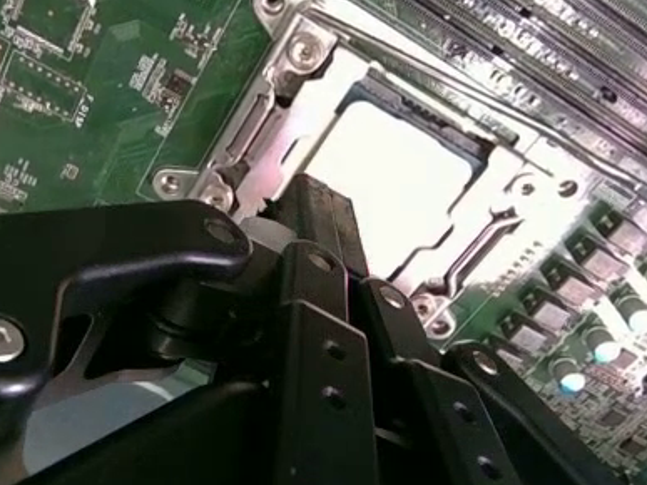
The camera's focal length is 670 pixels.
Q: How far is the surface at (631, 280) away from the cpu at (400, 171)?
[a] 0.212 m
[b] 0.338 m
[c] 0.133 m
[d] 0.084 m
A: [d] 0.084 m
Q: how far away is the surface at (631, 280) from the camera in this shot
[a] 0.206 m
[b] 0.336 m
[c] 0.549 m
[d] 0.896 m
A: [a] 0.206 m
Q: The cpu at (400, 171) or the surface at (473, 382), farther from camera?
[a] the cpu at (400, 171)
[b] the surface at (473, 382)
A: [a] the cpu at (400, 171)
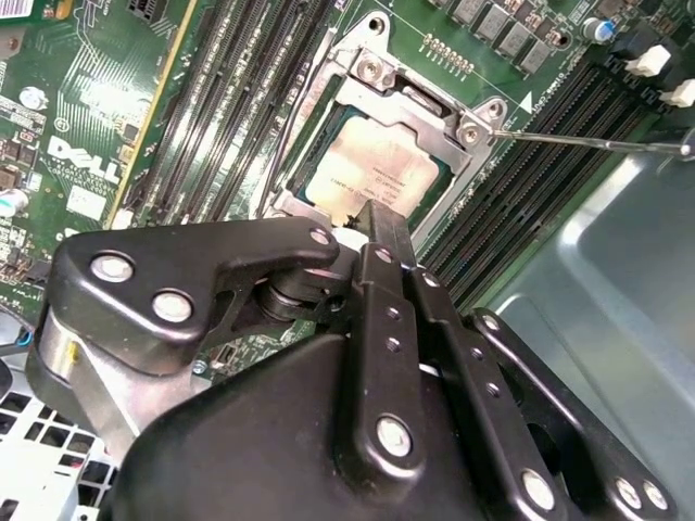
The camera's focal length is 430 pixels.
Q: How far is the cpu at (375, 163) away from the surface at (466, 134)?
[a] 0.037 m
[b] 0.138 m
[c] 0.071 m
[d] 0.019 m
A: [a] 0.037 m
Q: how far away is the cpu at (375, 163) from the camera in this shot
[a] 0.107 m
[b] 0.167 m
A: [b] 0.167 m
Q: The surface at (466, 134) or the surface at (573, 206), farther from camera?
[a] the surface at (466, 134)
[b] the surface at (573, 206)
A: [b] the surface at (573, 206)
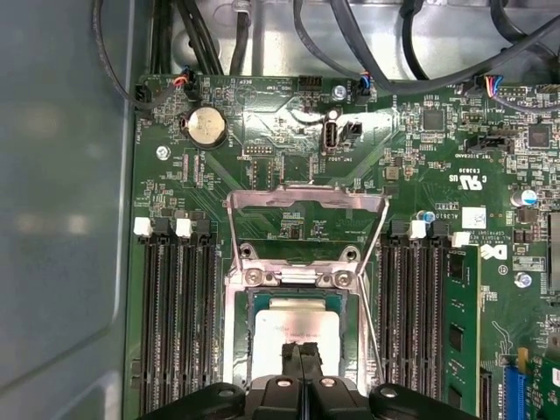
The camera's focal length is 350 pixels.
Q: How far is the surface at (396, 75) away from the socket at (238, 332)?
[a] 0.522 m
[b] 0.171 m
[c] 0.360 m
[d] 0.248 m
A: [b] 0.171 m
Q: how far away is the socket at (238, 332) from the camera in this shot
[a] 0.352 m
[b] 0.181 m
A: [b] 0.181 m
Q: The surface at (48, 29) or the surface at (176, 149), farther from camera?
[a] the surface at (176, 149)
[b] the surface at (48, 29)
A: [a] the surface at (176, 149)
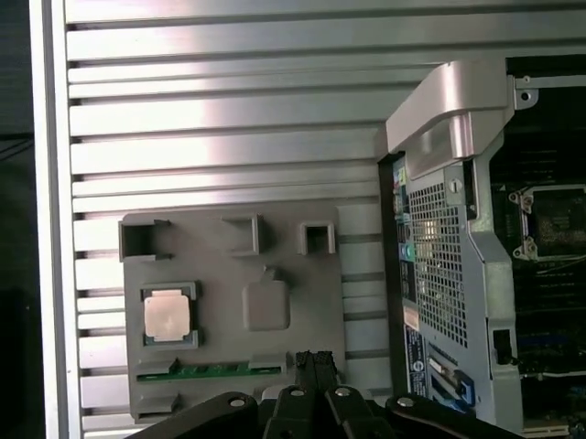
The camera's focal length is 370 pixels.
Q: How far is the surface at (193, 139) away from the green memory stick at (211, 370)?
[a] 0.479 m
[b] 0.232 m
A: [b] 0.232 m
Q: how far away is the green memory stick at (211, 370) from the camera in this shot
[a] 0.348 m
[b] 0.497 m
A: [a] 0.348 m
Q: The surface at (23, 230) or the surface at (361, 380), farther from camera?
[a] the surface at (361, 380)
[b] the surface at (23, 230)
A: [b] the surface at (23, 230)
